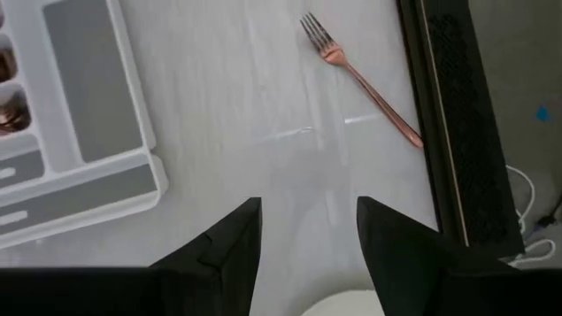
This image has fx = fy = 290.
Q1. How far away does the loose fork at pixel (357, 80) sit from the point where this was shot?
A1. 13.5 in.

Q2. Depth to the dark frame rail at pixel (445, 132), please.
A2. 12.7 in.

Q3. What's the camera depth reading for the tray at pixel (96, 150)?
A3. 14.2 in.

Q4. how far between the spot at (212, 77) and the spot at (223, 285)
A4. 12.9 in.

Q5. Which of these two is further from the camera: the spot at (250, 188), the spot at (223, 285)?
A5. The spot at (250, 188).

Q6. Tell me the distance between the camera and the spot at (52, 147).
A6. 13.2 in.

Q7. Based on this photo, what's the distance between the loose fork at pixel (357, 80) and the dark frame rail at pixel (445, 132)?
A7. 4.5 in.

Q8. quick q: the spot at (55, 232) farther from cam than the spot at (17, 214)? True or false?
A8. False.

